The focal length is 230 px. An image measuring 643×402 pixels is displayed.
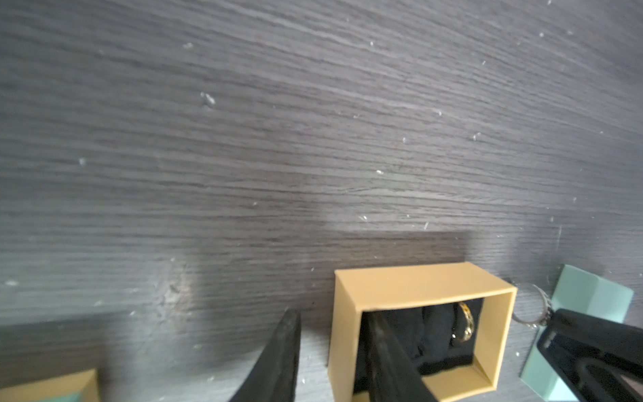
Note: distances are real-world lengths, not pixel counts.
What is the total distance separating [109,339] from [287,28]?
0.372 ft

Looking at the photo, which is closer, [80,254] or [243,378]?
[80,254]

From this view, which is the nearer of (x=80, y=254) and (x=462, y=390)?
(x=80, y=254)

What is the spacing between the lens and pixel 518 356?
0.149 metres

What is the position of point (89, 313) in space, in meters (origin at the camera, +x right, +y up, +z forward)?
(-0.074, -0.033, 0.076)

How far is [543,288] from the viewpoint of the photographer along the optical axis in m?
0.143

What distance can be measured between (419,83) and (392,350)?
0.093m

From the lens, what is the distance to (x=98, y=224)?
0.072 m

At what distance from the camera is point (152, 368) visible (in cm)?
8.5

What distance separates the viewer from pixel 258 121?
0.257ft

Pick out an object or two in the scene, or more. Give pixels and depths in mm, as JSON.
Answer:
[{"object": "tan box", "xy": [419, 283], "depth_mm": 92}]

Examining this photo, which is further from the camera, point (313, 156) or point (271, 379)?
point (313, 156)

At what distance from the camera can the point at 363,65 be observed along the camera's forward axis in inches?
3.31

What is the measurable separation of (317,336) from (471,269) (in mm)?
77

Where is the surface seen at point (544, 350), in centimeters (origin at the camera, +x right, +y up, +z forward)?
(9.8, -6.1, 9.9)

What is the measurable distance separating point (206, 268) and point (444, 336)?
10.2 cm

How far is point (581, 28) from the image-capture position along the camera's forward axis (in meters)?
0.111

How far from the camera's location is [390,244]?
0.339 ft
